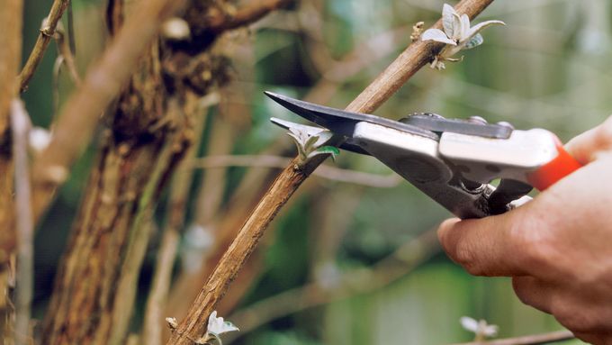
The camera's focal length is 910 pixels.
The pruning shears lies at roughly 320 mm from the camera.
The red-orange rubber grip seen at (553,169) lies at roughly 324 mm from the camera.
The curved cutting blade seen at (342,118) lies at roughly 322 mm from the camera.
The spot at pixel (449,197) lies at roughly 354 mm from the camera.
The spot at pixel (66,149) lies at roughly 275 mm from the camera.
